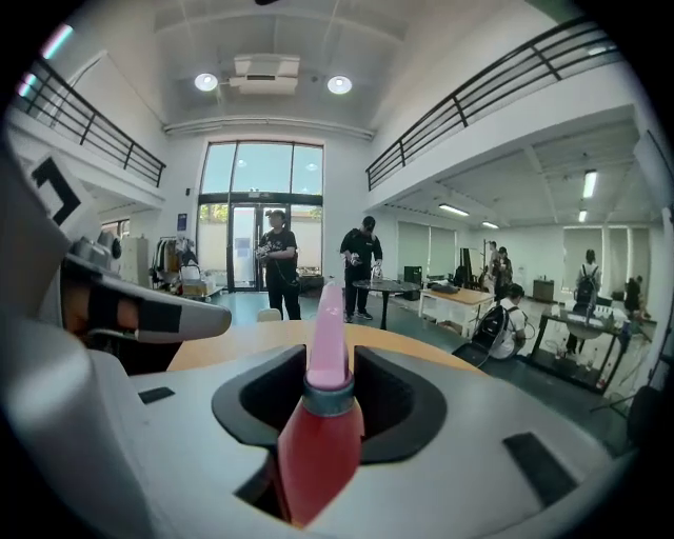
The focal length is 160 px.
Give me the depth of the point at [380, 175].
320 centimeters
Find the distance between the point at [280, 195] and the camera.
340 centimeters
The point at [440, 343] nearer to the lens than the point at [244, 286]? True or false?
true
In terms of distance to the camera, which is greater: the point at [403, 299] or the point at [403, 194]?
the point at [403, 299]
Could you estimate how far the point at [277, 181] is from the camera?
336 centimeters
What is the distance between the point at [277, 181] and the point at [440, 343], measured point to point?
429 centimeters
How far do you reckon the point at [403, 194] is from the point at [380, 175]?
103 centimeters
